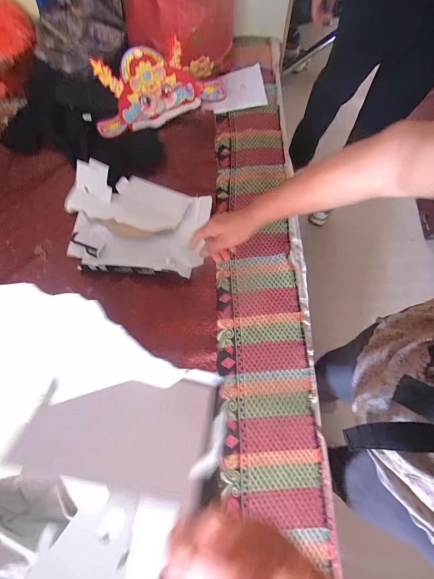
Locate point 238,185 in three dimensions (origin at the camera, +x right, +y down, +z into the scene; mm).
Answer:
(65, -318, 821)

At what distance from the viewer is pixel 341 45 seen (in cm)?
98.4

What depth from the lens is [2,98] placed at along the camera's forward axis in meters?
0.936

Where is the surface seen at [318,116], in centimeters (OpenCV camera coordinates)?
(46.7, -80.1, 124.1)

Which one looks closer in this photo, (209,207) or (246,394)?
(246,394)

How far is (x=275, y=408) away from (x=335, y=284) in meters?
0.856

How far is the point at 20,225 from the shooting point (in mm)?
801

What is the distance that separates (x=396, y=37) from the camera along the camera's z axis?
1009 millimetres

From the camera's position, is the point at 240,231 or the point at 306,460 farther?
the point at 306,460

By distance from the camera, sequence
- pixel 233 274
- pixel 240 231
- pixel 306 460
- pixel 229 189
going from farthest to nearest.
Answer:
pixel 229 189, pixel 233 274, pixel 306 460, pixel 240 231

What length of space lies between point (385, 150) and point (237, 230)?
210 millimetres

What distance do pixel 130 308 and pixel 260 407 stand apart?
0.407 meters

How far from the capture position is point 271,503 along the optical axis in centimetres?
55.2

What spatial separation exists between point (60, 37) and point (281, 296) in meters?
1.026

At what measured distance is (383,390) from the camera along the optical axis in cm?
37.3

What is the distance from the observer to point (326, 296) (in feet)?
4.231

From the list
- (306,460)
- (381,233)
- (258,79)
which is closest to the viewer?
(306,460)

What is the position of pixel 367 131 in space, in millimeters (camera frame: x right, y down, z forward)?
(709, -745, 1263)

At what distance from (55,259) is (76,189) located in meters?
0.210

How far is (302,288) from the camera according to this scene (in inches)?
27.91

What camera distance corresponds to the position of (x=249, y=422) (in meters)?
0.602

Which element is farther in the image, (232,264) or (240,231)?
(232,264)

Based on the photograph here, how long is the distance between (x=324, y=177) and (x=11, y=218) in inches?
34.76
